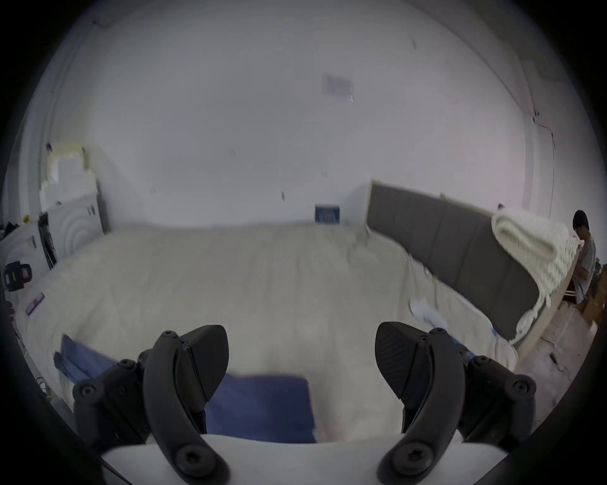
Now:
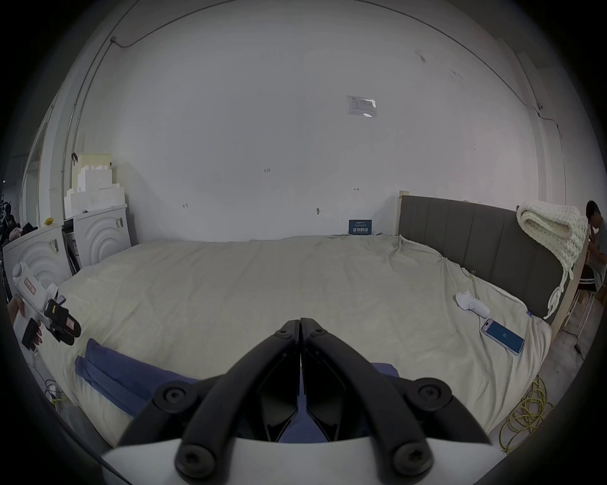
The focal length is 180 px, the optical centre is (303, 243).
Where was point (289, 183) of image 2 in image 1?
[254, 167]
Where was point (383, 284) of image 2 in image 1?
[333, 282]
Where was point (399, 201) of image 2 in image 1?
[369, 188]
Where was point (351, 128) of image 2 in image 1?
[324, 111]
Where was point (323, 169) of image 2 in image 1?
[290, 153]
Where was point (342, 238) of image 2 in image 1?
[306, 227]
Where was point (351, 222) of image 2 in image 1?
[317, 208]
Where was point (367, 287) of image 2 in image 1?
[314, 285]
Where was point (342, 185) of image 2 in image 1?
[310, 171]
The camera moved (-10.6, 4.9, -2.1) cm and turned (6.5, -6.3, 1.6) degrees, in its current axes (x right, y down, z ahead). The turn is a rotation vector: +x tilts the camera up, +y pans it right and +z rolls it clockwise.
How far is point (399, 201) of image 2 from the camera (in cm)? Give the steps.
Same point in image 1: (369, 188)
Lens distortion: too large to triangulate
Depth by eye ≈ 115.8 cm
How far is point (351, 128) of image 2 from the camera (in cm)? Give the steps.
Same point in image 1: (324, 111)
Lens distortion: too large to triangulate
Depth by eye ≈ 105.5 cm
